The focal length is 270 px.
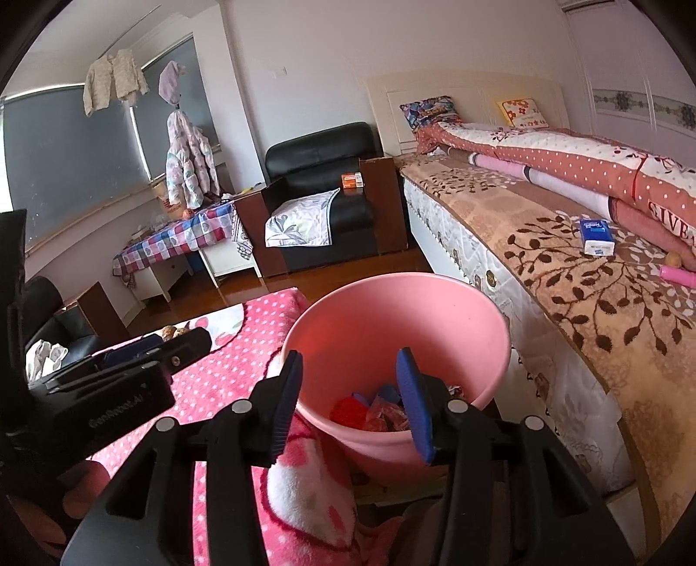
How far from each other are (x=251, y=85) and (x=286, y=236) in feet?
4.55

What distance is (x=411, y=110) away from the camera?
59.62 inches

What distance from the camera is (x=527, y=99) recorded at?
4.406 feet

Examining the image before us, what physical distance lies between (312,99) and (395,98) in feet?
2.04

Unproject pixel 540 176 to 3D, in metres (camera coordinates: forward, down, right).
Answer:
(0.535, -0.293, 0.507)

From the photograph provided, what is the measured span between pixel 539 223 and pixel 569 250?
11.4 centimetres

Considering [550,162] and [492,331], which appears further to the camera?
[550,162]

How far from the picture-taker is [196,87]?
146.4cm

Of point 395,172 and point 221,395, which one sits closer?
point 221,395

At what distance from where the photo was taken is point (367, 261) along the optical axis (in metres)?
1.53

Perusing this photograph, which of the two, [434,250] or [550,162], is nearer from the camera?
[550,162]

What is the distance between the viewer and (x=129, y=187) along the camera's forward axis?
1722 mm

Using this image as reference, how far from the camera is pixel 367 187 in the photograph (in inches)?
52.27

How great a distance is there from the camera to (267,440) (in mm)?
66

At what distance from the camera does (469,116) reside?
1.53 meters

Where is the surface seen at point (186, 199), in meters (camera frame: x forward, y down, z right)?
(1.578, -0.621, -1.157)

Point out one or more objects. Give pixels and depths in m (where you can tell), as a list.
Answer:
- pink tube (678, 275)
- pink plastic bin (391, 318): 0.351 m
- bed (587, 304)
- blue tissue pack (596, 236)

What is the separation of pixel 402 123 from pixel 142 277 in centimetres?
228.5
